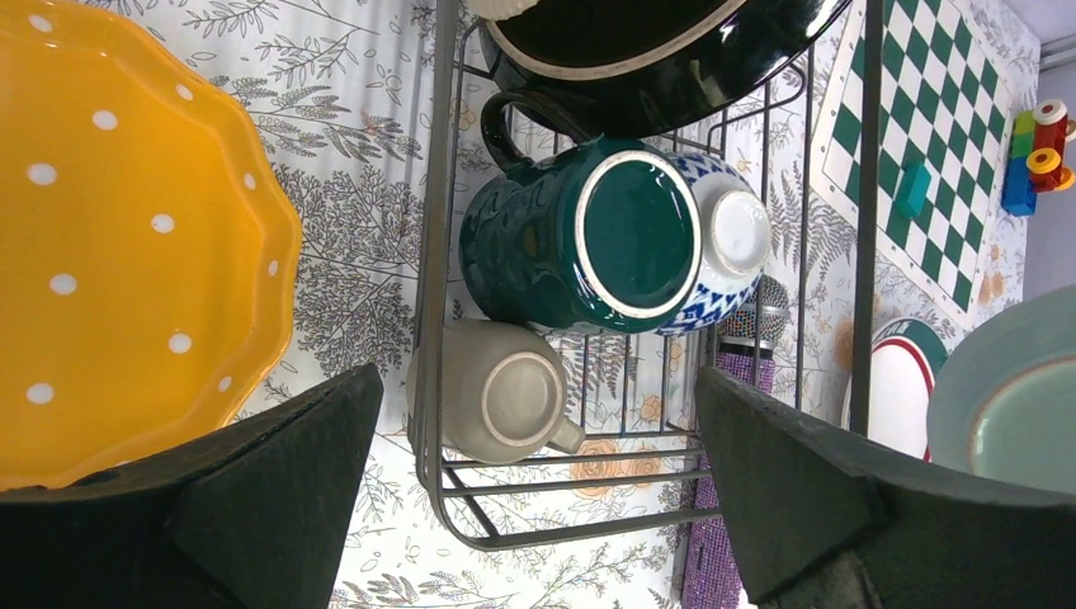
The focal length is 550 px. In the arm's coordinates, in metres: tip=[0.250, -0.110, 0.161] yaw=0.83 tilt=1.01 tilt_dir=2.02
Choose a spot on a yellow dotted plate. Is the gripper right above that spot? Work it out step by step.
Yellow dotted plate: at (114, 241)
Where the gripper would land: (402, 358)
Error right in the image ≈ -0.111 m
Error up in the image ≈ 0.047 m
Image right, in the arm's axes = (cos(yaw), sin(yaw)) = (cos(0.83), sin(0.83)) = (0.675, 0.738)
Image up, in the arm's axes = (-sin(yaw), cos(yaw)) = (-0.738, 0.675)
Move = error right * image right + error up * image up = -0.111 * (0.675, 0.738) + 0.047 * (-0.738, 0.675) = (-0.110, -0.050) m
Target = tip + move = (0.250, -0.110) + (-0.110, -0.050) = (0.140, -0.160) m
Length of the move = sqrt((-0.110)^2 + (-0.050)^2) = 0.121 m
Lined up (within 0.02 m)? 0.121 >= 0.02, so no
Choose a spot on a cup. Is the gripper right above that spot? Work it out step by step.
Cup: at (495, 387)
Where the gripper would land: (402, 358)
Error right in the image ≈ 0.025 m
Error up in the image ≈ -0.011 m
Image right, in the arm's axes = (cos(yaw), sin(yaw)) = (cos(0.83), sin(0.83)) = (0.675, 0.738)
Image up, in the arm's axes = (-sin(yaw), cos(yaw)) = (-0.738, 0.675)
Move = error right * image right + error up * image up = 0.025 * (0.675, 0.738) + (-0.011) * (-0.738, 0.675) = (0.025, 0.011) m
Target = tip + move = (0.250, -0.110) + (0.025, 0.011) = (0.275, -0.099) m
Length of the move = sqrt(0.025^2 + 0.011^2) = 0.027 m
Lined up (within 0.02 m)? 0.027 >= 0.02, so no
